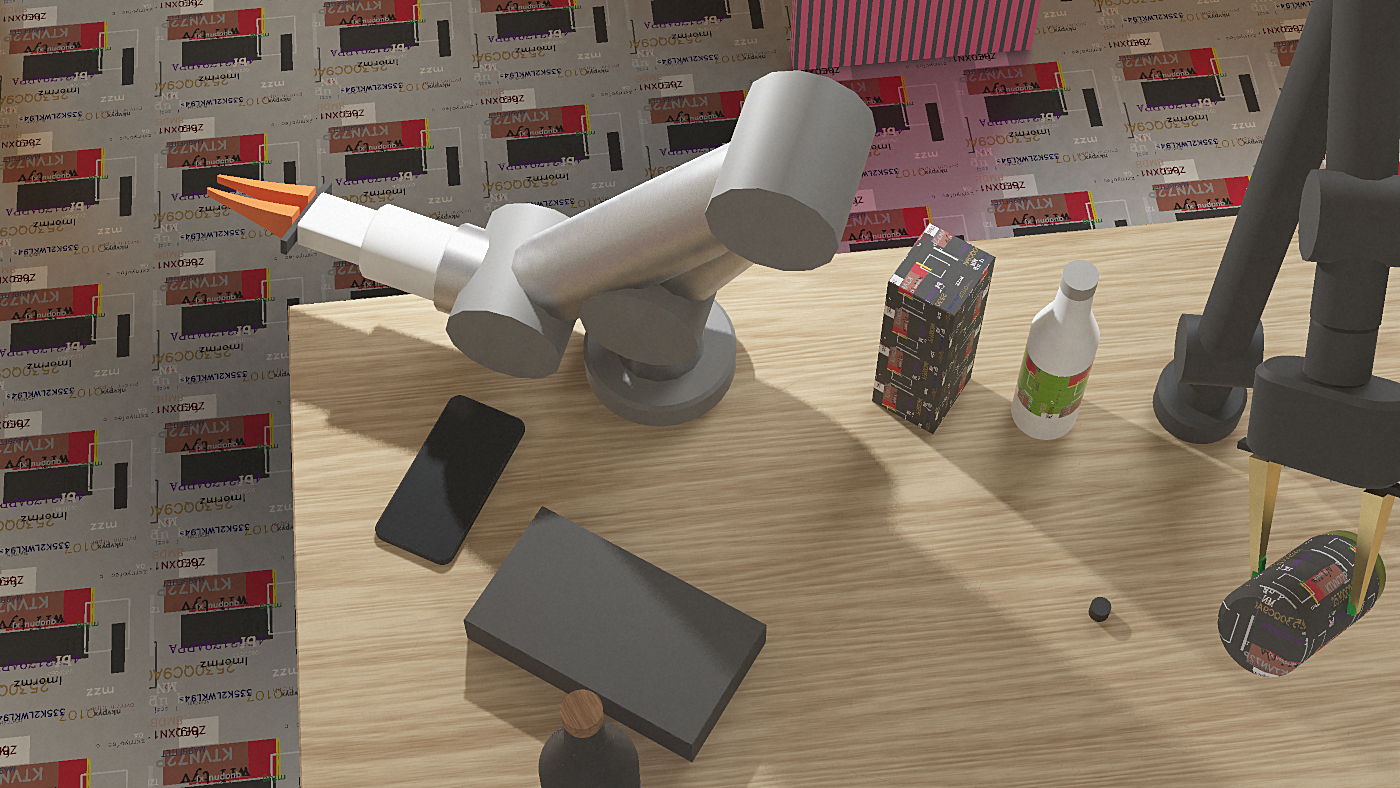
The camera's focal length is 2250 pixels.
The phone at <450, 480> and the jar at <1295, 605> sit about 0.80 meters from each other.
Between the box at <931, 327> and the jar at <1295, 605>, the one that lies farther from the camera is the box.
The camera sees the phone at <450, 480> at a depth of 2.01 meters.
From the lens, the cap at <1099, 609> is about 1.94 meters away.
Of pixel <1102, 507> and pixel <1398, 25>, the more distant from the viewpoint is pixel <1102, 507>.
